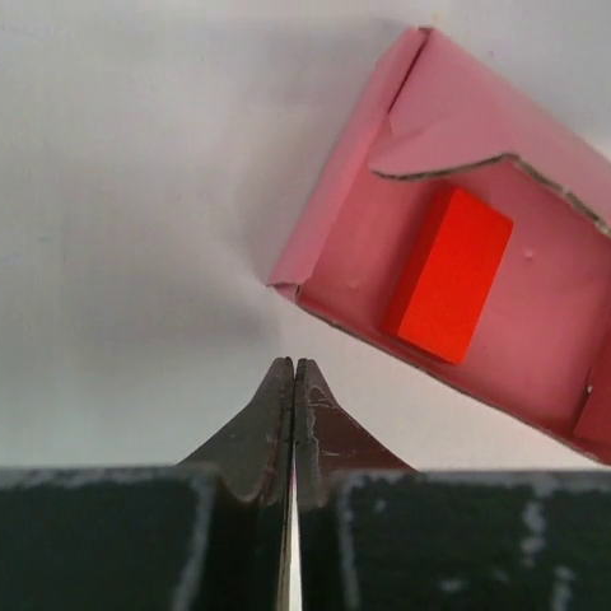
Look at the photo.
Would cropping away the left half of this picture keep the small red block @ (457, 253) in view? yes
Suppose the planner mirrors the frame horizontally. Which side, left or right, holds the small red block @ (457, 253)? left
